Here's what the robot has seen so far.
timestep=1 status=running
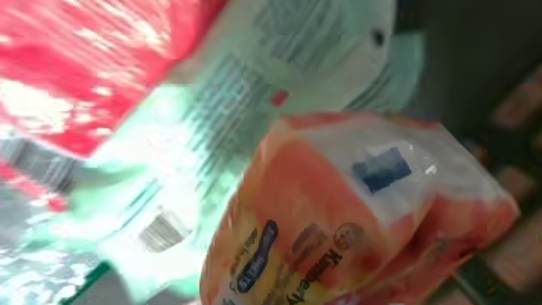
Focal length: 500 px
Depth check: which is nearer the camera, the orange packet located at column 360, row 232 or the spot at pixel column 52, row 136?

the orange packet located at column 360, row 232

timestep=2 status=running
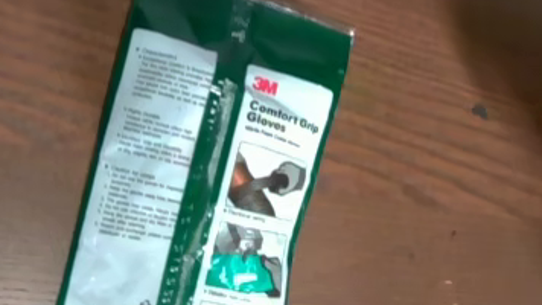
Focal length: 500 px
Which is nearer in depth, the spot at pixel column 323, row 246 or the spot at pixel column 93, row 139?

the spot at pixel column 93, row 139

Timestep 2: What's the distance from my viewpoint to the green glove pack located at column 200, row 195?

0.284 m

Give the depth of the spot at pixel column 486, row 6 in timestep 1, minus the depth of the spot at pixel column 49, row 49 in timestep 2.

-0.102 m

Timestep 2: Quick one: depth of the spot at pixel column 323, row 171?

0.327 m

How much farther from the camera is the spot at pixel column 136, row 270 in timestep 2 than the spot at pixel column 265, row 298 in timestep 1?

0.196 m

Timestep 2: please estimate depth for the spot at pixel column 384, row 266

0.342 m

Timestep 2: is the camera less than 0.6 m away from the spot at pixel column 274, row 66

yes

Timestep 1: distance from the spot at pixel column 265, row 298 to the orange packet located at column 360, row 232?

0.018 m

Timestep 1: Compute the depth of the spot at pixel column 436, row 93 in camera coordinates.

0.178 m

